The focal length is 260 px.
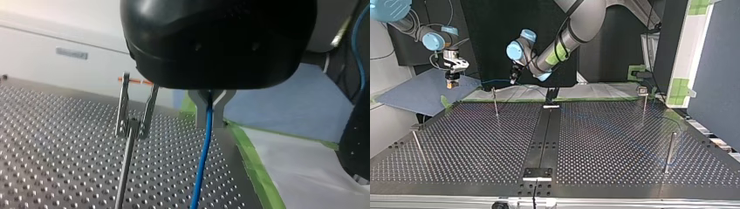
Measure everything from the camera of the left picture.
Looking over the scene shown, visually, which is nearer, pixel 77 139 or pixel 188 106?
pixel 77 139

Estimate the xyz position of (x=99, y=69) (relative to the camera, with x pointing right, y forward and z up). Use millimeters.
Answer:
(-355, 1070, 176)

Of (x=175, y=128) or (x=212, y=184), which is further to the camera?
(x=175, y=128)

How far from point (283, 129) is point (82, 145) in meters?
0.595

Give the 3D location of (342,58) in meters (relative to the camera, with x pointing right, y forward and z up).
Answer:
(0.615, 1.060, 0.215)

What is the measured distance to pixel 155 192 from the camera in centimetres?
36.1

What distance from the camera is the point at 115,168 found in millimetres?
389

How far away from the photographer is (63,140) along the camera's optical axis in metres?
0.425

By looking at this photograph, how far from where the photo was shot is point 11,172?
33.1 centimetres

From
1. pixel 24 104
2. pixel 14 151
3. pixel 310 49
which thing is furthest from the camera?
pixel 310 49

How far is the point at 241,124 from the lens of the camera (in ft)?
2.601

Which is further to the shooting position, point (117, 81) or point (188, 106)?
point (117, 81)

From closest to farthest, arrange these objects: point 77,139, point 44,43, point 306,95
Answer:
point 77,139, point 306,95, point 44,43

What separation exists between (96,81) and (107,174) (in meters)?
0.786

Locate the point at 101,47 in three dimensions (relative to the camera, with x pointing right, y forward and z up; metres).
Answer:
(-0.340, 1.047, 0.258)

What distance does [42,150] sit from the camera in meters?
0.390

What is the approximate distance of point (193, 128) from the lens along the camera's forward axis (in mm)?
597

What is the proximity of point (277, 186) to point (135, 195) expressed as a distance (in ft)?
0.809

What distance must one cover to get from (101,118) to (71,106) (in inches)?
2.87

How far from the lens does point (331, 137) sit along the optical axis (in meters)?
0.799

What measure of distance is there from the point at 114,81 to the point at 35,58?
0.311m

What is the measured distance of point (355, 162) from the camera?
0.630m

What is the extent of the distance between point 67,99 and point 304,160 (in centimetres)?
53.8
